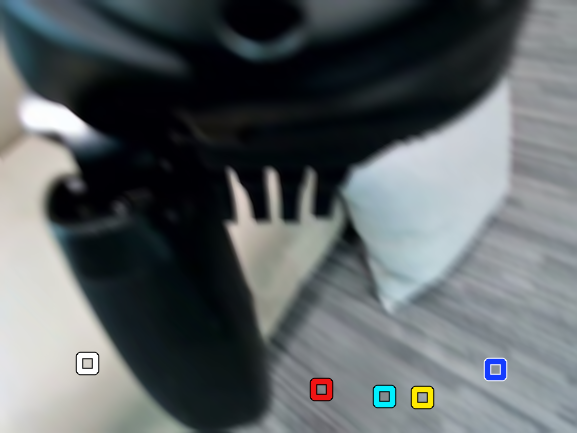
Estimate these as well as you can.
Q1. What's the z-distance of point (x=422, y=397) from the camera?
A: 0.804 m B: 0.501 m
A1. B

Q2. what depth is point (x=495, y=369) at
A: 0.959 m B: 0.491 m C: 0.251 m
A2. B

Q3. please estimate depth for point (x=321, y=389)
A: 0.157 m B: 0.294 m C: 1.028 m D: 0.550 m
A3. D

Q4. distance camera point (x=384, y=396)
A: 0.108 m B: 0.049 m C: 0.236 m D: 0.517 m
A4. D

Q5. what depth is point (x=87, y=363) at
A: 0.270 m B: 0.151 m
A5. A

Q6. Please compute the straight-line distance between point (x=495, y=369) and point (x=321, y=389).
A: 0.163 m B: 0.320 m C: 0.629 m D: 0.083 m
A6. B

